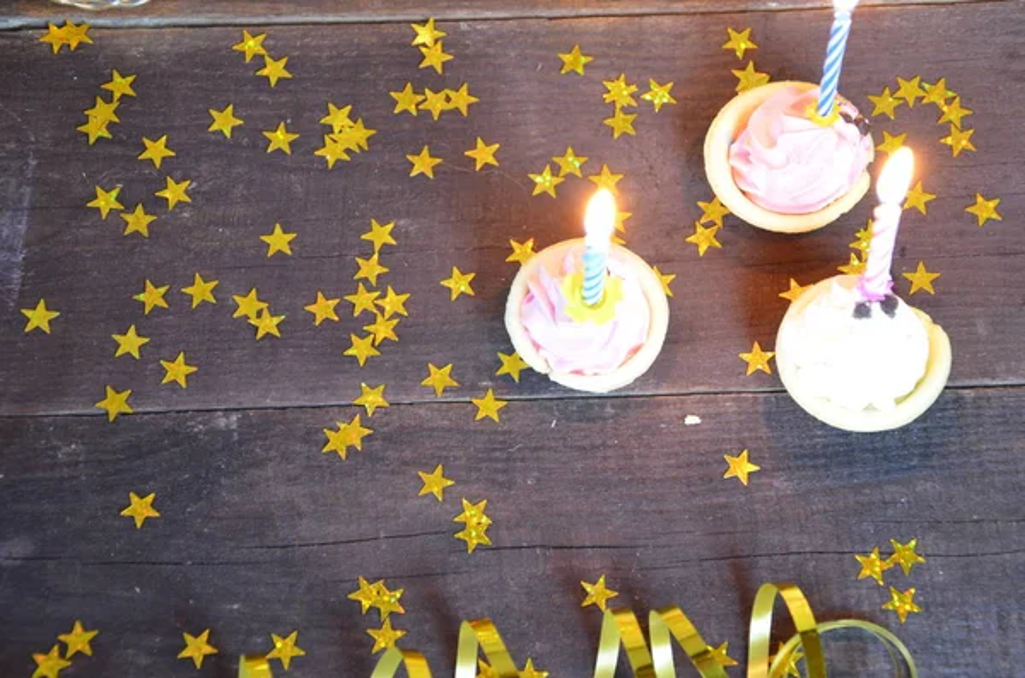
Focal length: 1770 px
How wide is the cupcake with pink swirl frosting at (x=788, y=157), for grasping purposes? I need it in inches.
2.7
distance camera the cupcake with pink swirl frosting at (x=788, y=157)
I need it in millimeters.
730
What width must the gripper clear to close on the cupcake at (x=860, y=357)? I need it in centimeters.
7.0
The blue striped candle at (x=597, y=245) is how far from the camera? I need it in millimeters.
658
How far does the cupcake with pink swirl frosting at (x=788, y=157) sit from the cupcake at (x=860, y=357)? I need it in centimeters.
9.0
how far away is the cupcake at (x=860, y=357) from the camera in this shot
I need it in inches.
27.6
